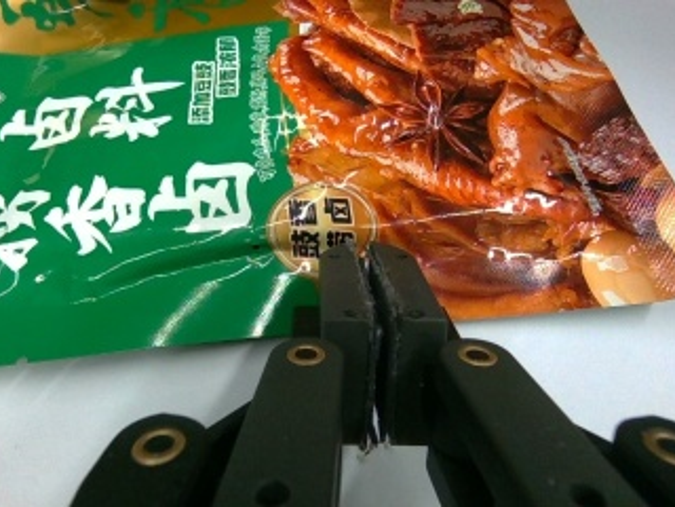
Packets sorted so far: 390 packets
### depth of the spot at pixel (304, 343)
The spot at pixel (304, 343) has a depth from the camera of 7.1 cm.

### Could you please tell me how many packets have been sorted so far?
390 packets

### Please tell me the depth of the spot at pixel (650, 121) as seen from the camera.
The distance between the camera and the spot at pixel (650, 121) comes out to 14.9 cm.

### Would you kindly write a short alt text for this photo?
A black gripper in front of a green food packet with Chinese writing, lying on a pale surface.

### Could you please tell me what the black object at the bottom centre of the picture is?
A robotic gripper

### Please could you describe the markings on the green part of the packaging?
It has large white Chinese characters in a brush-like style, with smaller characters nearby.

